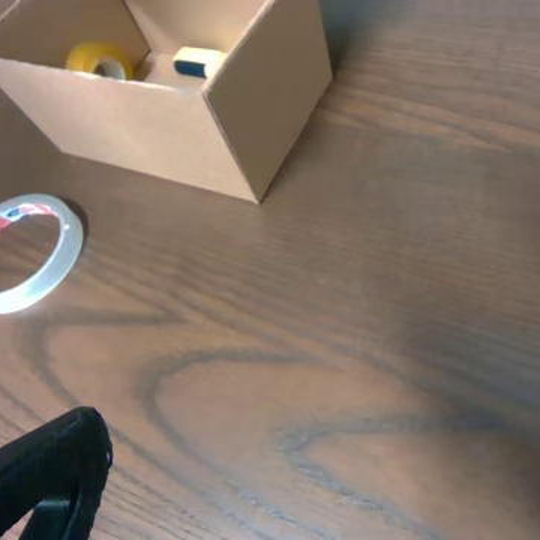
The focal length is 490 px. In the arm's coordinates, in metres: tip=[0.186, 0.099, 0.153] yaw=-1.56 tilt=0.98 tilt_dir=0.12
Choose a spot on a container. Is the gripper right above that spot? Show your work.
Container: pixel (137, 128)
Spot straight below the gripper: (397, 512)
Offset right in the image ≈ -0.153 m
Offset up in the image ≈ 0.219 m
Image right, in the arm's axes = (cos(yaw), sin(yaw)) = (cos(-1.56), sin(-1.56)) = (0.011, -1.000)
Image up, in the arm's axes = (-sin(yaw), cos(yaw)) = (1.000, 0.011)
Move = offset right · image right + offset up · image up = -0.153 · (0.011, -1.000) + 0.219 · (1.000, 0.011) = (0.217, 0.155) m
Target = tip + move = (0.186, 0.099) + (0.217, 0.155) = (0.403, 0.254) m
Distance to move = √(0.217² + 0.155²) = 0.267 m
Lined up (within 0.02 m)? 0.267 ≥ 0.02, so no
